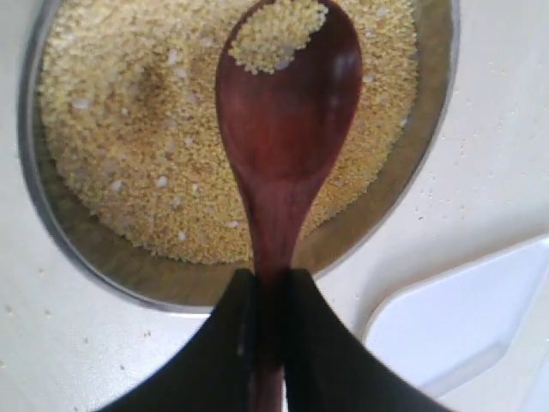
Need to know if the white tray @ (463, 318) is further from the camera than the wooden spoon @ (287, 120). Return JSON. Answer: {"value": true}
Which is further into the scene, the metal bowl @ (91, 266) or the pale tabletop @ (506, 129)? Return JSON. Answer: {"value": "pale tabletop"}
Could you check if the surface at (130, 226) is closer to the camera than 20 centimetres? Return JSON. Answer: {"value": true}
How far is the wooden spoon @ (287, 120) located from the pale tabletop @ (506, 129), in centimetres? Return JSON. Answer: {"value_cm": 26.2}
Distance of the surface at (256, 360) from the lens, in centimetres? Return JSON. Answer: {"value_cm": 7.4}
